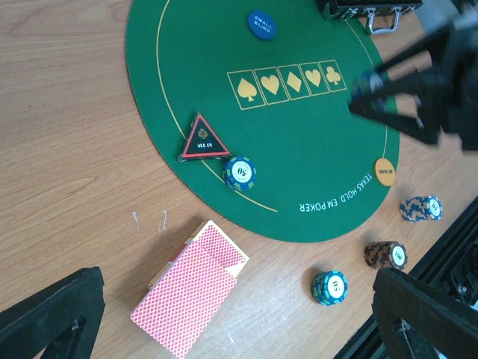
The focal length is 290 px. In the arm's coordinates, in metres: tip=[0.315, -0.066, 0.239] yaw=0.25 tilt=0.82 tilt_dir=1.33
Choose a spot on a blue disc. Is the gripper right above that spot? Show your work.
Blue disc: pixel (261, 24)
Where the gripper would land: (135, 268)
Gap right in the image ≈ 0.148 m
Gap up in the image ≈ 0.352 m
Image right, in the arm's axes = (cos(yaw), sin(yaw)) = (cos(0.25), sin(0.25)) = (0.969, 0.247)
Image up, in the arm's axes = (-sin(yaw), cos(yaw)) = (-0.247, 0.969)
Move = gap right × image right + gap up × image up = 0.148 × (0.969, 0.247) + 0.352 × (-0.247, 0.969) = (0.056, 0.378) m
Target = tip + move = (0.315, -0.066) + (0.056, 0.378) = (0.371, 0.312) m
Distance to move = √(0.056² + 0.378²) = 0.382 m
Lined up (within 0.02 m)? 0.382 ≥ 0.02, so no
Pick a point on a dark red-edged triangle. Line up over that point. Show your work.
Dark red-edged triangle: pixel (203, 143)
Where the gripper would land: (135, 268)
Gap right in the image ≈ 0.062 m
Gap up in the image ≈ 0.141 m
Image right, in the arm's axes = (cos(yaw), sin(yaw)) = (cos(0.25), sin(0.25)) = (0.969, 0.247)
Image up, in the arm's axes = (-sin(yaw), cos(yaw)) = (-0.247, 0.969)
Move = gap right × image right + gap up × image up = 0.062 × (0.969, 0.247) + 0.141 × (-0.247, 0.969) = (0.025, 0.152) m
Target = tip + move = (0.315, -0.066) + (0.025, 0.152) = (0.340, 0.086) m
Distance to move = √(0.025² + 0.152²) = 0.154 m
Lined up already (within 0.02 m)? 0.154 ≥ 0.02, so no
